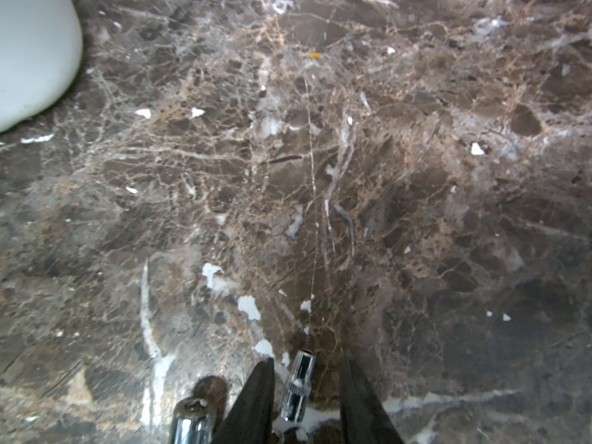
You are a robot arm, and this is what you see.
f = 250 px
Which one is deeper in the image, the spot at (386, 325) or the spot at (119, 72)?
I think the spot at (119, 72).
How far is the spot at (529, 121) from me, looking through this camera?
It's roughly 129 mm from the lens.
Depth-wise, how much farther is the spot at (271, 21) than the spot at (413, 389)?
Looks like 32 mm.
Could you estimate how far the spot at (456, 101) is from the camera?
Its depth is about 133 mm.
